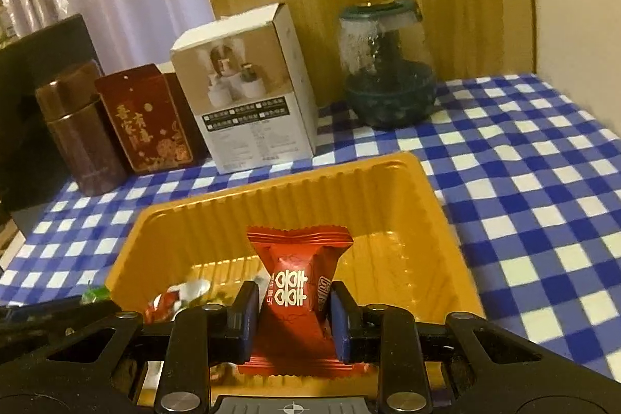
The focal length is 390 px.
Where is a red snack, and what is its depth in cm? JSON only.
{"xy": [292, 342], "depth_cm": 12.6}
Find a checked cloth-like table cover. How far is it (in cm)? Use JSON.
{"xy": [584, 254], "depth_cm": 26.4}
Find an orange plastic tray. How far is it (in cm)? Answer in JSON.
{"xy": [403, 259], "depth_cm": 32.2}
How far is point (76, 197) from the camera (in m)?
0.57
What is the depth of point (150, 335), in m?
0.09
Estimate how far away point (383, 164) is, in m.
0.33
